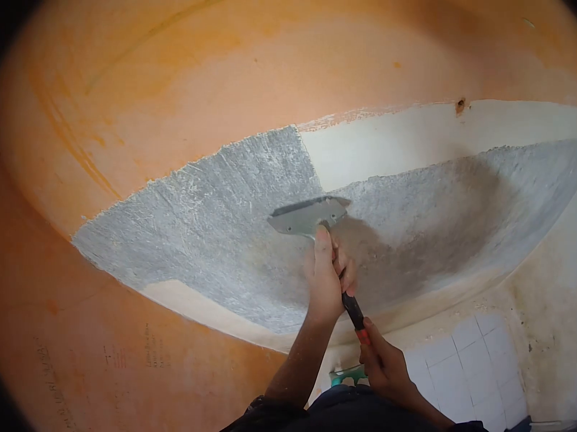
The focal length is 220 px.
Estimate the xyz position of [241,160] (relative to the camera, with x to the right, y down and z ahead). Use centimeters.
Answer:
(-5.4, -6.3, 24.4)

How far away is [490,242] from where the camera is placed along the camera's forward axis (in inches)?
20.73

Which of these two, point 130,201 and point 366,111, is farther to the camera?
point 130,201

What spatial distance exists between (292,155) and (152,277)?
1.334 feet

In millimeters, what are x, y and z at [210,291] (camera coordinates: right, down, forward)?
(-186, 176, 484)

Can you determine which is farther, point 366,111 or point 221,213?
point 221,213

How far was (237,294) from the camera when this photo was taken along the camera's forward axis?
508 millimetres

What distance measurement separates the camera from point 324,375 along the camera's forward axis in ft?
4.821

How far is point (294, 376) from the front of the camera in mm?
292

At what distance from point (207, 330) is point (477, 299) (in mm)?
2325

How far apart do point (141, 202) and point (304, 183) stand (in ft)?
0.754

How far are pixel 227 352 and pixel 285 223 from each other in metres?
0.755

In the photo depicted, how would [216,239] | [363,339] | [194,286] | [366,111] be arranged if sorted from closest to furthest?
[366,111], [363,339], [216,239], [194,286]

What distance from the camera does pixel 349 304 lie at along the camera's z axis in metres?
0.288

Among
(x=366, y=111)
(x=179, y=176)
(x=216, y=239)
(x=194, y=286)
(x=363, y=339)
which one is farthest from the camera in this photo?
(x=194, y=286)

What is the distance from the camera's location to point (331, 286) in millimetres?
271

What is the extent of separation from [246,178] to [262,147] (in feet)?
0.154

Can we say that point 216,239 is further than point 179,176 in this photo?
Yes

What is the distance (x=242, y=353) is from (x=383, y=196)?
0.893 metres

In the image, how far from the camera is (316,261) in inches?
11.04

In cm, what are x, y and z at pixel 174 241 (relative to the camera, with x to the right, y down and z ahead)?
(-18.9, 4.0, 33.2)

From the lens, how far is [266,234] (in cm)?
34.9

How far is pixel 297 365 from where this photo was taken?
0.291 metres
